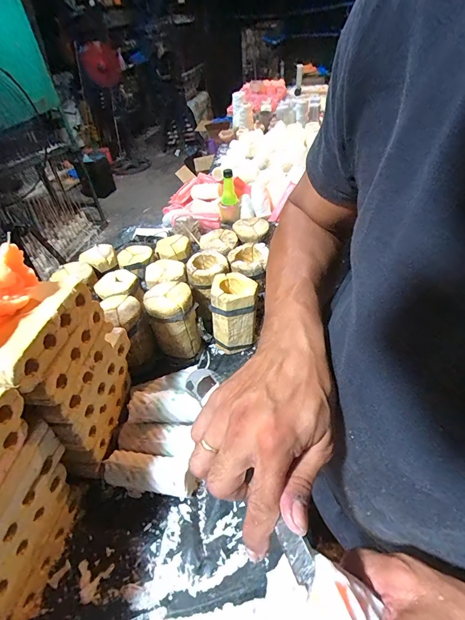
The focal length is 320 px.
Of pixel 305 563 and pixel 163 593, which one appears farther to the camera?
pixel 163 593

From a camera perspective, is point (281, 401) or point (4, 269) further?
point (4, 269)

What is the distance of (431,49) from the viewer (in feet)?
0.555

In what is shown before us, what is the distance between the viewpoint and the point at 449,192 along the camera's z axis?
166 millimetres

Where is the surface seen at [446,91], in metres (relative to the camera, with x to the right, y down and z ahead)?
(0.109, -0.111, 0.163)

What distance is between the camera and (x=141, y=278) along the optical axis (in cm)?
69.4

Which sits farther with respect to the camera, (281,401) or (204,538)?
(204,538)

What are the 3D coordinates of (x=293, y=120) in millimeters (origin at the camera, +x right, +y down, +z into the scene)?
(323, -1004, 1708)

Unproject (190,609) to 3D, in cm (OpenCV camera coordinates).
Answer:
(-5.4, 38.3, 41.3)

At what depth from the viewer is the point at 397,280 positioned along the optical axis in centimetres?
19.6

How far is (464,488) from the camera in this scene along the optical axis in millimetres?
180

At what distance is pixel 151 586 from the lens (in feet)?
1.430

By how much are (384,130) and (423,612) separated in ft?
0.909

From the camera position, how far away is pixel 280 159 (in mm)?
1353

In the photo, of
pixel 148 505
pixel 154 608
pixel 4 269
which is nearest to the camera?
pixel 4 269

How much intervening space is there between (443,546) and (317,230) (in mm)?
295

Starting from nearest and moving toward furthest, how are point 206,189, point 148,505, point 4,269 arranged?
point 4,269
point 148,505
point 206,189

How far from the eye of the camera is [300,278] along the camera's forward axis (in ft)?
1.050

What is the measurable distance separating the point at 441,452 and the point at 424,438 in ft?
0.034

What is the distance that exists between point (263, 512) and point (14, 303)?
0.350 m

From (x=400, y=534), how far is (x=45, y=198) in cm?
270.1

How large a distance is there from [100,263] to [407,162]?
67.0 cm

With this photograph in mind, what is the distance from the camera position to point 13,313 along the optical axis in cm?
38.5
